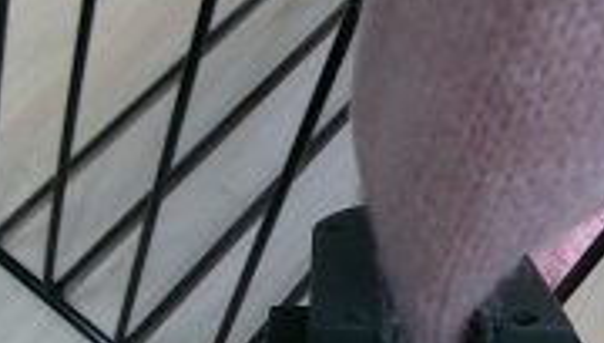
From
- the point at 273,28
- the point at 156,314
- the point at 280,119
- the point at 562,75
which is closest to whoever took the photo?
the point at 562,75

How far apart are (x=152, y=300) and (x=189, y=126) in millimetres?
71

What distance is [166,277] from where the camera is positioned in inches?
9.95

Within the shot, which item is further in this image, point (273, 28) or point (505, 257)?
point (273, 28)

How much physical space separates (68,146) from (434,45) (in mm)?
164

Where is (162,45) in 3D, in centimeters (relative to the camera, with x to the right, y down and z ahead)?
(-5.5, -5.0, 30.2)

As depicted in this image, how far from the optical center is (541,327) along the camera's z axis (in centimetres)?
7.6

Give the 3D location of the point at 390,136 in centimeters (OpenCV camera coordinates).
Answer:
(1.0, -0.4, 8.0)

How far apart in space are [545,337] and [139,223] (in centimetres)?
20.5

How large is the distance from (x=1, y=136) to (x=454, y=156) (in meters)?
0.243

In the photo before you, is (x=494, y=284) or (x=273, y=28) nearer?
(x=494, y=284)

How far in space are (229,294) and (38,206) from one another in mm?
77

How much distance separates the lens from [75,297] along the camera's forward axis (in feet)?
0.815

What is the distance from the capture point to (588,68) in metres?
0.061

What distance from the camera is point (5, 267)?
252 millimetres

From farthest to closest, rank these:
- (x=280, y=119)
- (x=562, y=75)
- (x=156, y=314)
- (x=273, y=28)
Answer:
(x=273, y=28) → (x=280, y=119) → (x=156, y=314) → (x=562, y=75)

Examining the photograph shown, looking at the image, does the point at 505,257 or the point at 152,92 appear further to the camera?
the point at 152,92

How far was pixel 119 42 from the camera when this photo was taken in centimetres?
30.2

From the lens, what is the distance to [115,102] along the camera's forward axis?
0.288m

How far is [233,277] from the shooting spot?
0.253 m

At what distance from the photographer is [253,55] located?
30.0 centimetres

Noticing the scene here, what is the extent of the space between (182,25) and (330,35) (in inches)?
2.39

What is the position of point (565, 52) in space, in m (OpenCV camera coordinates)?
(0.022, -0.010, 0.061)
